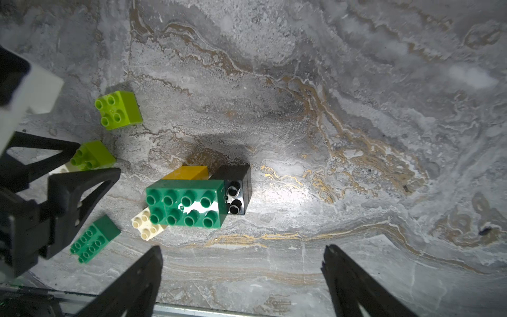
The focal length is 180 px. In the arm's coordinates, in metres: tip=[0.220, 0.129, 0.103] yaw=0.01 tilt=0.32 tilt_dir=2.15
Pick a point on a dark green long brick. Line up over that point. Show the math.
Dark green long brick: pixel (187, 203)
Spot straight below the gripper: (262, 187)
Gap right in the picture ≈ -0.053 m
Gap up in the picture ≈ 0.006 m (as if seen from straight overhead; perspective puts the point's pixel below the landing spot)
Picture right, in the arm's axes = (cos(yaw), sin(yaw)) = (cos(0.01), sin(0.01)) = (1.000, 0.010)
Picture up, in the arm's axes = (-sin(yaw), cos(yaw)) = (-0.010, 1.000)
Move = gap right × picture right + gap up × picture up = -0.053 × (1.000, 0.010) + 0.006 × (-0.010, 1.000) = (-0.053, 0.005) m
Target = tip + move = (0.220, 0.129) + (-0.053, 0.005) = (0.167, 0.134) m
Length of the move = √((-0.053)² + 0.005²) = 0.053 m
Already lined up (within 0.02 m)? 0.053 ≥ 0.02, so no
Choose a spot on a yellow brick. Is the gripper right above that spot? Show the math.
Yellow brick: pixel (189, 172)
Spot straight below the gripper: (262, 187)
Gap right in the picture ≈ -0.070 m
Gap up in the picture ≈ 0.018 m
Picture right, in the arm's axes = (cos(yaw), sin(yaw)) = (cos(0.01), sin(0.01)) = (1.000, 0.010)
Picture up, in the arm's axes = (-sin(yaw), cos(yaw)) = (-0.010, 1.000)
Move = gap right × picture right + gap up × picture up = -0.070 × (1.000, 0.010) + 0.018 × (-0.010, 1.000) = (-0.070, 0.017) m
Target = tip + move = (0.220, 0.129) + (-0.070, 0.017) = (0.150, 0.146) m
Length of the move = √((-0.070)² + 0.017²) = 0.072 m
Lined up (within 0.02 m)? 0.072 ≥ 0.02, so no
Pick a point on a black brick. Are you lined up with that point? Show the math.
Black brick: pixel (238, 178)
Spot straight below the gripper: (262, 187)
Gap right in the picture ≈ -0.018 m
Gap up in the picture ≈ 0.019 m
Picture right, in the arm's axes = (cos(yaw), sin(yaw)) = (cos(0.01), sin(0.01)) = (1.000, 0.010)
Picture up, in the arm's axes = (-sin(yaw), cos(yaw)) = (-0.010, 1.000)
Move = gap right × picture right + gap up × picture up = -0.018 × (1.000, 0.010) + 0.019 × (-0.010, 1.000) = (-0.018, 0.019) m
Target = tip + move = (0.220, 0.129) + (-0.018, 0.019) = (0.202, 0.148) m
Length of the move = √((-0.018)² + 0.019²) = 0.026 m
Lined up (within 0.02 m)? 0.026 ≥ 0.02, so no
